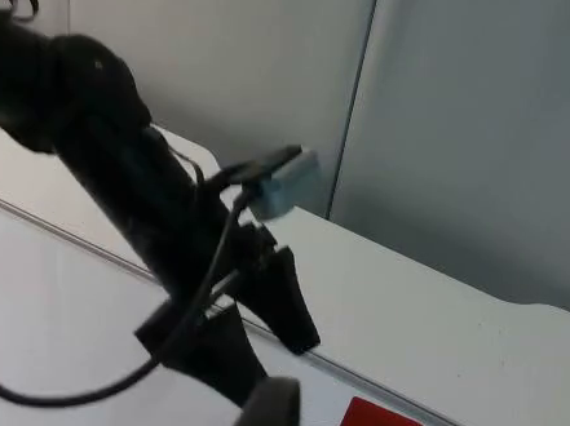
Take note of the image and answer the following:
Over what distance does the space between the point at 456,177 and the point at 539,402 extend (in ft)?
0.812

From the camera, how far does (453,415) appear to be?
0.639m

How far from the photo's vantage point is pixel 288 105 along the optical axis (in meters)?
0.880

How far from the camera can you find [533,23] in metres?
0.692

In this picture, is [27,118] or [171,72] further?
[171,72]

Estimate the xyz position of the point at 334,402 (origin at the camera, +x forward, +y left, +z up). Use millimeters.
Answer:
(624, -39, -151)

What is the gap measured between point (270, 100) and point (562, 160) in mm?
328

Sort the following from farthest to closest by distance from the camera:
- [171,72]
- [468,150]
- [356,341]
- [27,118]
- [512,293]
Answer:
[171,72]
[512,293]
[468,150]
[356,341]
[27,118]

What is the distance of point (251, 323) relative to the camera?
684 mm

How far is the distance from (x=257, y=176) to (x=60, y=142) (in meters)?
0.110

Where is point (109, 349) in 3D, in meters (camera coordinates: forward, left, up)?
(0.633, 0.138, -0.108)

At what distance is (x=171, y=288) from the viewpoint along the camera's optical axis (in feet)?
1.510

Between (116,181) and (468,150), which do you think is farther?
(468,150)

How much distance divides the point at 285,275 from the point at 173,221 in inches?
3.82

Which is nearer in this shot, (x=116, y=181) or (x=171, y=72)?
(x=116, y=181)

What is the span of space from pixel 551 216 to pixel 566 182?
1.65 inches

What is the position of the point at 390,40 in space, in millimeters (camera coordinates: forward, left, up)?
(776, -105, 170)

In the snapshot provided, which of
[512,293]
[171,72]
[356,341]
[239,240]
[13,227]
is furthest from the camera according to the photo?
[171,72]

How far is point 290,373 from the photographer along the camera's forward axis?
64.2cm

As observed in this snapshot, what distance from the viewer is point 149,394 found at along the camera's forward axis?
0.601m

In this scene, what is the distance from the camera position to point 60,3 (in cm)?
99.5

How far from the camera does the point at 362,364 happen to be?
670 millimetres

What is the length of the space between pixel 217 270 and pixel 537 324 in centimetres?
41.9
